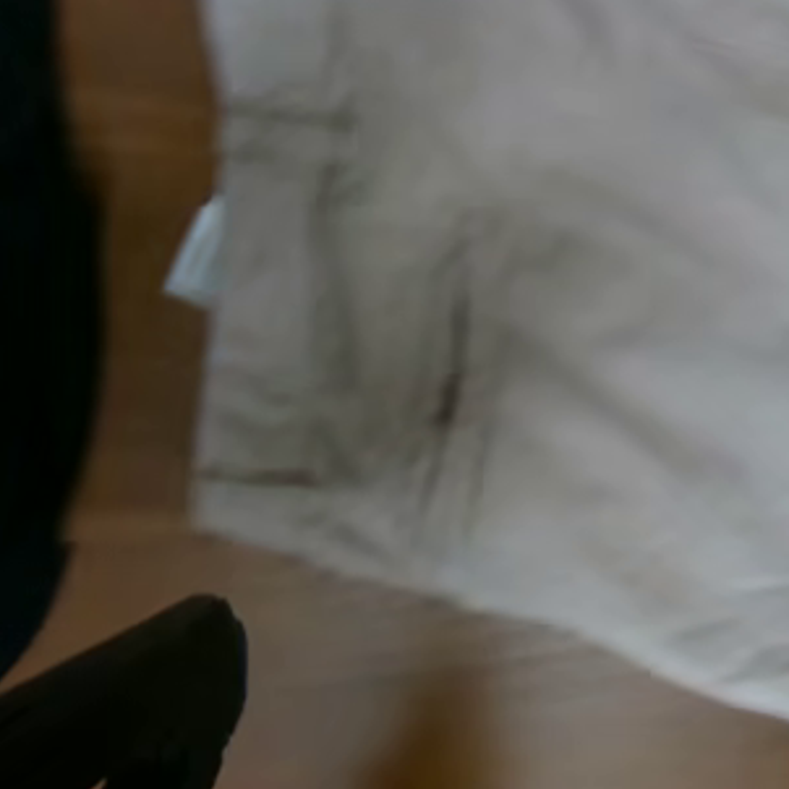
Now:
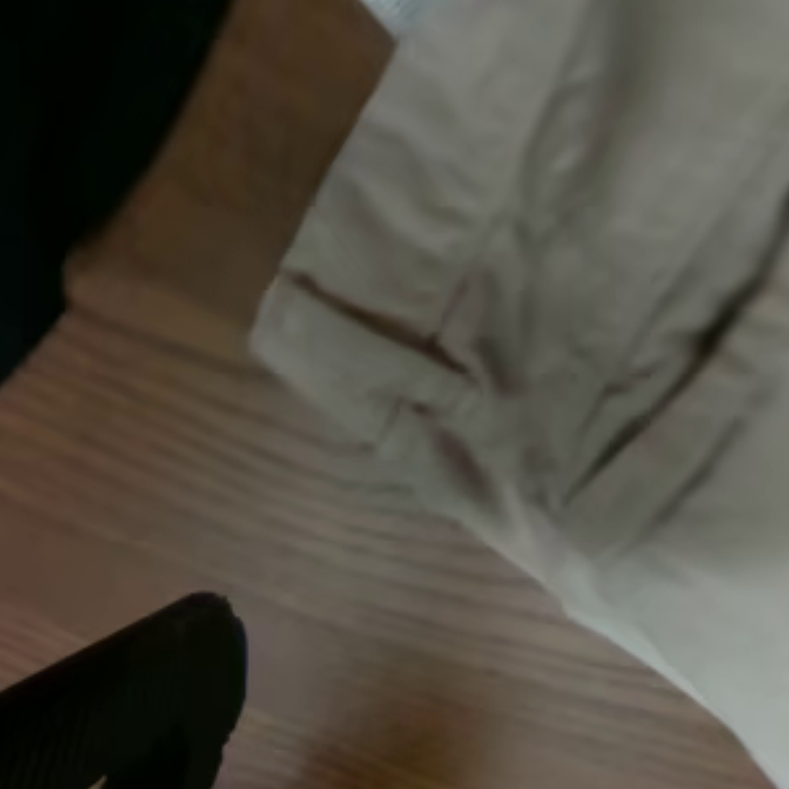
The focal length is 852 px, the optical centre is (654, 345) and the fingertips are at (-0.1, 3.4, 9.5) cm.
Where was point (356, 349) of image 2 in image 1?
[260, 499]
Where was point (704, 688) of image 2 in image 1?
[543, 609]
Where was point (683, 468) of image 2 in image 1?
[464, 490]
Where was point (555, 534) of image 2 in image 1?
[426, 559]
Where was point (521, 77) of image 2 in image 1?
[288, 306]
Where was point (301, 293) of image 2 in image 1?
[213, 481]
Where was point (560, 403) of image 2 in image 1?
[388, 482]
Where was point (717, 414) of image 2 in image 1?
[468, 452]
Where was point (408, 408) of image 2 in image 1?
[306, 521]
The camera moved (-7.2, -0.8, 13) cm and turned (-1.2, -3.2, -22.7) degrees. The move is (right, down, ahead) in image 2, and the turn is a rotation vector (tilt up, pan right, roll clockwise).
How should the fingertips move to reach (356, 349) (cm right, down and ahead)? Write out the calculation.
Match in image 1: (260, 499)
Lens distortion: small
Corrected for the turn = (260, 499) rotated by (1.2, 3.2, 22.7) degrees = (291, 327)
Disparity in x = 291 - 356 = -65 px
Pixels from centre = 291 - 654 = -363 px
Depth = (focal length * move right - pixels from centre * move ahead) / disparity = (852 * (-7.2) - (-363) * 13) / (-65) = (-6134.4 - (-4719)) / (-65) = -1415.4 / (-65) = 21.8 cm
Right of the camera = (x - centre x) * depth / focal length = (356 - 654) * 21.8 / 852 = -7.6 cm
Down from the camera = (y - centre y) * depth / focal length = (349 - 345) * 21.8 / 852 = 0.1 cm
From the fingertips = (right, down, depth) - fingertips = (-7.6, 0.1, 21.8) - (-0.1, 3.4, 9.5) = (-7.5, -3.3, 12.3) cm
If I closed now, would that point be between the fingertips? no
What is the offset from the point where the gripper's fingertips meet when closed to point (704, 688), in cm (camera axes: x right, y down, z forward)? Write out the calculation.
Match in image 1: (543, 609)
Lens distortion: small
Corrected for the turn = (543, 609) rotated by (1.2, 3.2, 22.7) degrees = (502, 535)
Disparity in x = 502 - 704 = -202 px
Pixels from centre = 502 - 654 = -152 px
Depth = (focal length * move right - pixels from centre * move ahead) / disparity = (852 * (-7.2) - (-152) * 13) / (-202) = (-6134.4 - (-1976)) / (-202) = -4158.4 / (-202) = 20.6 cm
Right of the camera = (x - centre x) * depth / focal length = (704 - 654) * 20.6 / 852 = 1.2 cm
Down from the camera = (y - centre y) * depth / focal length = (688 - 345) * 20.6 / 852 = 8.3 cm
From the fingertips = (right, down, depth) - fingertips = (1.2, 8.3, 20.6) - (-0.1, 3.4, 9.5) = (1.3, 4.9, 11.1) cm
If I closed now, would that point be between the fingertips? no
